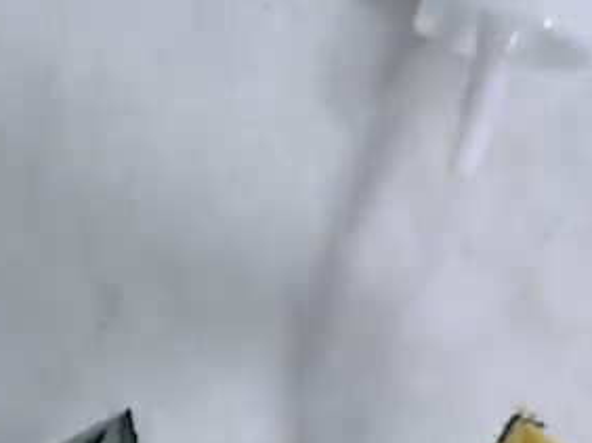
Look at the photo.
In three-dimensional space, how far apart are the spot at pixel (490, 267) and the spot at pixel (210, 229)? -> 4 centimetres
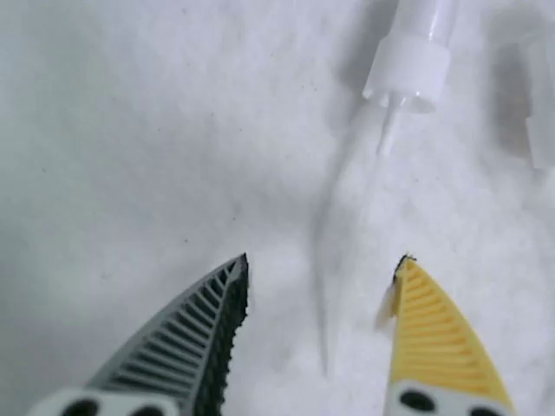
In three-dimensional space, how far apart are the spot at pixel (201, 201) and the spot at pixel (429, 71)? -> 8 centimetres
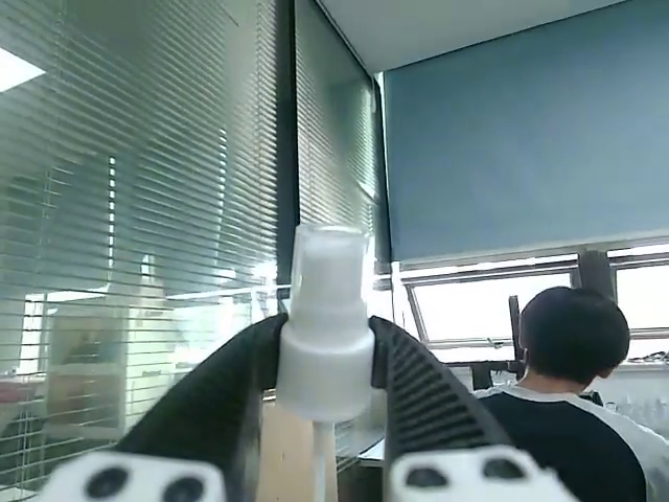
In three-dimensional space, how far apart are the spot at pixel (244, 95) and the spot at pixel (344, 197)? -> 55 centimetres
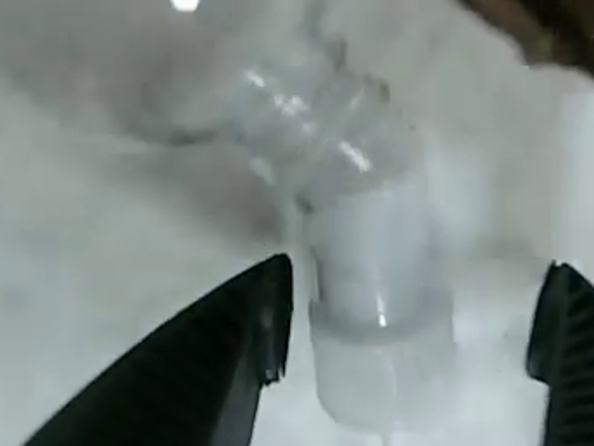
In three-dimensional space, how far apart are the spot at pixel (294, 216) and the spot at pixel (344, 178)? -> 2 centimetres
